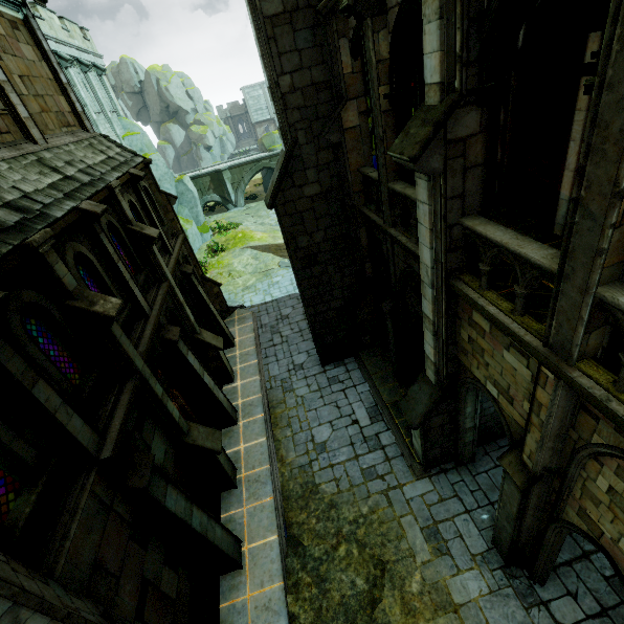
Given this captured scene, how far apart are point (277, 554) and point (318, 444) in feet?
11.7

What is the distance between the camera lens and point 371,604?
821 cm

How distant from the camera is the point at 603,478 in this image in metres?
4.68

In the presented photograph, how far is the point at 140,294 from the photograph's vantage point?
10235 millimetres

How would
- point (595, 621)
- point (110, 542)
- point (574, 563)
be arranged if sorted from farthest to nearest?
point (574, 563)
point (595, 621)
point (110, 542)

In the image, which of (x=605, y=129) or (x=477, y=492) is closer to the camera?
(x=605, y=129)

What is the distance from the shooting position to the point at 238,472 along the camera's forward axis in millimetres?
11661

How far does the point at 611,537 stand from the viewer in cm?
487

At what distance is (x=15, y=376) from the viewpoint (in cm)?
508

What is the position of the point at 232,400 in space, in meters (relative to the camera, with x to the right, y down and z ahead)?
(-3.37, 3.77, 14.47)

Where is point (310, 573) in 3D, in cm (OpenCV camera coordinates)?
(-3, 693, 904)

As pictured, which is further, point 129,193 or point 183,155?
point 183,155

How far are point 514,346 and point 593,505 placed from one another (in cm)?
256

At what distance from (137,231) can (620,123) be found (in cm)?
1182

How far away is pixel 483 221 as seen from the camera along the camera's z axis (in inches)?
227

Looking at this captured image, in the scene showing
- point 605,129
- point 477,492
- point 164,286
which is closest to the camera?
point 605,129

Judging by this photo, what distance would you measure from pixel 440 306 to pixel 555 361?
9.25 ft

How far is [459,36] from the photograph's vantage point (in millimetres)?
4558

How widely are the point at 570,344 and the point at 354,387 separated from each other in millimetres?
9992

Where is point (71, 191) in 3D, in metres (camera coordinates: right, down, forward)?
(-6.16, -3.11, 8.66)

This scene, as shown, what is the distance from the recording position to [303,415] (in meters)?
13.3

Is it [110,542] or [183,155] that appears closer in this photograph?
[110,542]

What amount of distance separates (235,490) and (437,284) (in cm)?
925
